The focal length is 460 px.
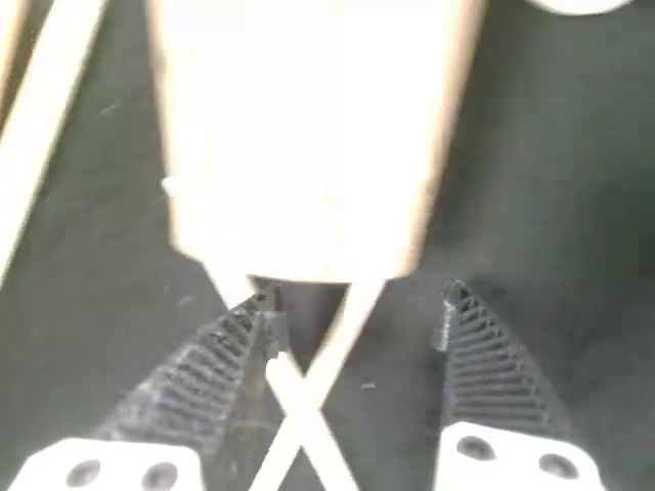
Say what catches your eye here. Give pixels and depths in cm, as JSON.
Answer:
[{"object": "cup", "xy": [306, 132], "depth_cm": 10.7}]

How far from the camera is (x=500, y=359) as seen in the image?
3.88 inches

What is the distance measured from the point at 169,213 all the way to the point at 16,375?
7.1 cm

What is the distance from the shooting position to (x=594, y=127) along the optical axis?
13.8 cm

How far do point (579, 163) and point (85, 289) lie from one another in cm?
15.4

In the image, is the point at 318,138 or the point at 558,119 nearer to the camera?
the point at 318,138

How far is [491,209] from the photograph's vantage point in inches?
5.50

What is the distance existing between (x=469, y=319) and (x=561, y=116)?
0.231 feet

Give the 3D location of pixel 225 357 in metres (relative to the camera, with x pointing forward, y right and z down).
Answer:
(0.101, -0.021, 0.026)

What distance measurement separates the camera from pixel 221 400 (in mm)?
90

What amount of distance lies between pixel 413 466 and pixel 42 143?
0.150 m

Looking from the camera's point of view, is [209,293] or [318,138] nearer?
[318,138]

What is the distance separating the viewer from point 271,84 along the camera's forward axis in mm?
105

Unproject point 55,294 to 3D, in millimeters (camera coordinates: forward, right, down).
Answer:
(143, -81, 17)

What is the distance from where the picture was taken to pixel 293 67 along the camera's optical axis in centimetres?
10.4

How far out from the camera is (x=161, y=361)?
0.474ft

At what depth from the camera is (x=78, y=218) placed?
140 mm

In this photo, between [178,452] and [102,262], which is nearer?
[178,452]
